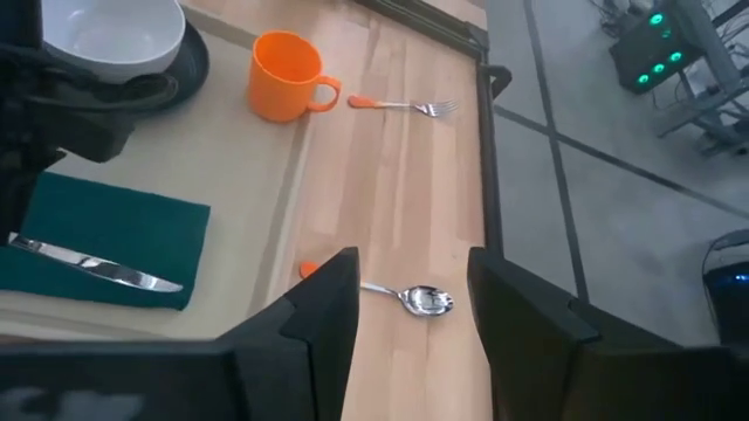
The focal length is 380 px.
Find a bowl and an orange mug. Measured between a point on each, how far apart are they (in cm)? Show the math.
Bowl: pixel (115, 36), depth ≈ 45.4 cm
Orange mug: pixel (284, 87), depth ≈ 46.1 cm
Offset across the image ≈ 21.5 cm
Depth offset = 46.1 − 45.4 = 0.7 cm
Straight-line distance = √(offset across the image² + depth offset²) = √(21.5² + 0.7²) = 21.5 cm
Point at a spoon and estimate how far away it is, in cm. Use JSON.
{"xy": [427, 302], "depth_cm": 50.2}
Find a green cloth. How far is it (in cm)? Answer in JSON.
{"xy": [138, 228], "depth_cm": 39.8}
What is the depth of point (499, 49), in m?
2.62
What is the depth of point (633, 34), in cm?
322.1
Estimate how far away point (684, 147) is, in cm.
311.4
